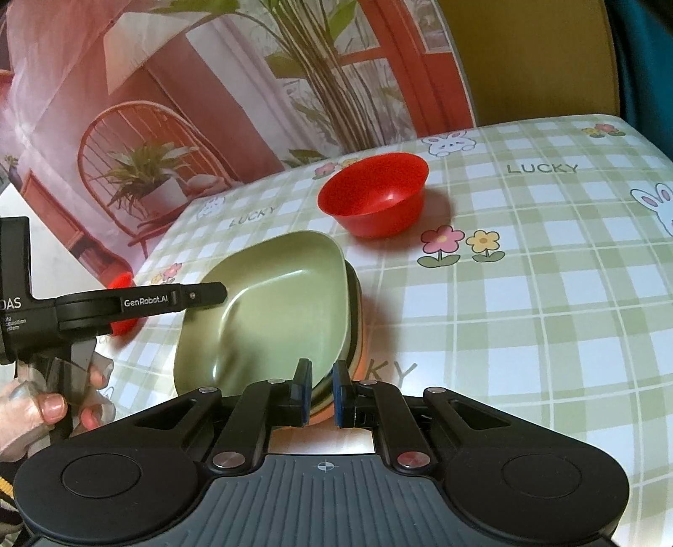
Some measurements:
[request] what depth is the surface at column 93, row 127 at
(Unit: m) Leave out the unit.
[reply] 0.528
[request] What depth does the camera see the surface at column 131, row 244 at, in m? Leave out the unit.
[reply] 0.870
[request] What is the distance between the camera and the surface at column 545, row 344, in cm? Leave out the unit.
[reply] 17.6
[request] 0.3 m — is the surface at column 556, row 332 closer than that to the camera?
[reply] Yes
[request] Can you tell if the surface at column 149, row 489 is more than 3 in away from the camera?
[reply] No
